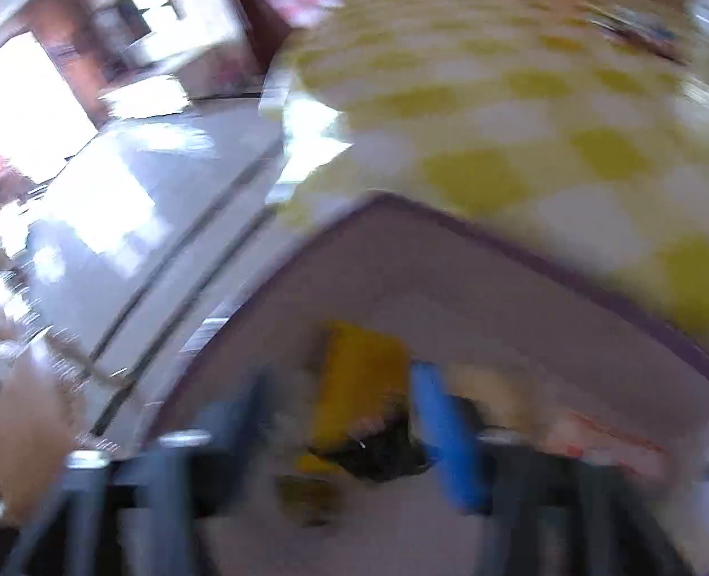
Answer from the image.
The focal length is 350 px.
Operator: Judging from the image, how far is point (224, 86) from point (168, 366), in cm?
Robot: It comes to 242.5 cm.
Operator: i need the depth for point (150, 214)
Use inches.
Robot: Close to 70.2 in.
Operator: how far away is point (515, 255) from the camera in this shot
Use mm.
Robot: Roughly 182 mm from the viewpoint.
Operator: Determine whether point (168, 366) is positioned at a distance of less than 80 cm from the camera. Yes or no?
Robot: No.
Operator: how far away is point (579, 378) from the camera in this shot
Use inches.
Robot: Depth: 8.2 in.
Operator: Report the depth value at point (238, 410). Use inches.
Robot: Point (238, 410) sits about 3.4 in away.
